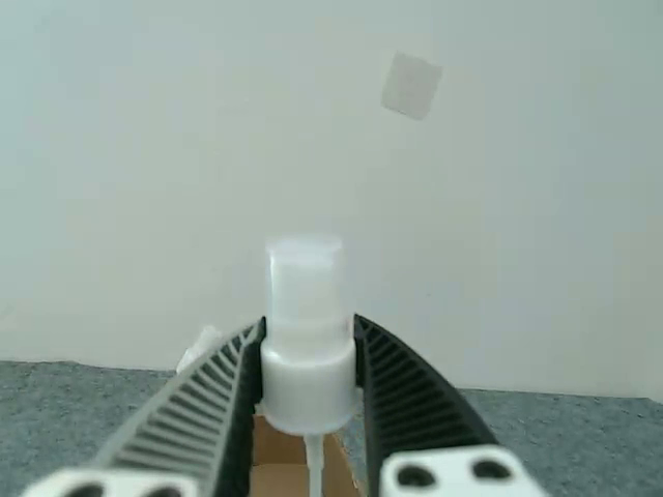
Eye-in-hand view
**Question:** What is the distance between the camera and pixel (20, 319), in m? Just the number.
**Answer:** 0.504

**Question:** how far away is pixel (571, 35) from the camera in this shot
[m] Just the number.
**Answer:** 0.506

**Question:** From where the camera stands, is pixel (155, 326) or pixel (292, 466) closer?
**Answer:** pixel (292, 466)

